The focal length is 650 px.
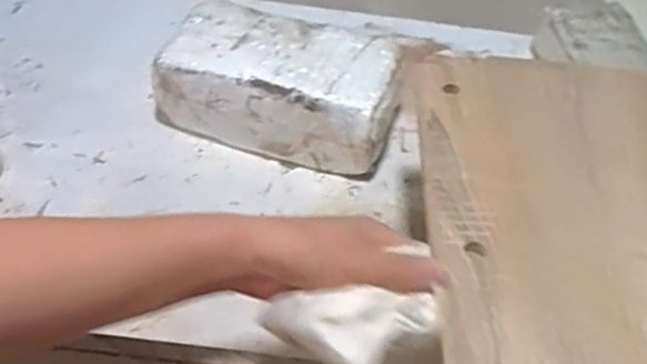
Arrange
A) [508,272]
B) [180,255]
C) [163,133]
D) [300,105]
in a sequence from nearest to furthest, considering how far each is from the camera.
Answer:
[180,255]
[508,272]
[300,105]
[163,133]

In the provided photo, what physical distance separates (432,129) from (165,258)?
234mm

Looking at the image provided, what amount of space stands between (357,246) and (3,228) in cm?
20.0

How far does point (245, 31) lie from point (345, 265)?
14.37 inches

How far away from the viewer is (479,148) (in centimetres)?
49.5

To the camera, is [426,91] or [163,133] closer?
[426,91]

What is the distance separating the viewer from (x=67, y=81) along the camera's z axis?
2.604 ft

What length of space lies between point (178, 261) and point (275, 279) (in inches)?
2.40

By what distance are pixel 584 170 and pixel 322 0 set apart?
0.57m

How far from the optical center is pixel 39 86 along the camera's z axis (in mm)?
789

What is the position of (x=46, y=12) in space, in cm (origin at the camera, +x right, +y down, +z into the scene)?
(-37.1, -22.6, 88.5)

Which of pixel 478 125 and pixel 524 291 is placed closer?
pixel 524 291

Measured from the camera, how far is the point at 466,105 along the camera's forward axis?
52.6 cm

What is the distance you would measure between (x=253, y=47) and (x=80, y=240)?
36.5 cm

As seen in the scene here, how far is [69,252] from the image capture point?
34.7 cm

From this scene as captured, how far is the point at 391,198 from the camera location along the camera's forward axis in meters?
0.69

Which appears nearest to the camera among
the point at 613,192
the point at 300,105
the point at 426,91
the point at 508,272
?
the point at 508,272

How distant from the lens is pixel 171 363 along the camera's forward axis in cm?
46.8

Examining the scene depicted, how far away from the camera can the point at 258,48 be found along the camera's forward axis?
67.0 centimetres

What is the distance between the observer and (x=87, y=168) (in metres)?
0.70

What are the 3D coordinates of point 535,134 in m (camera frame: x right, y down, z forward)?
(0.162, -0.036, 0.506)

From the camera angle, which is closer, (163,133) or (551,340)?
(551,340)

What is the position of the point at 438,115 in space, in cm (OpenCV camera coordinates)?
(8.9, -5.1, 51.1)
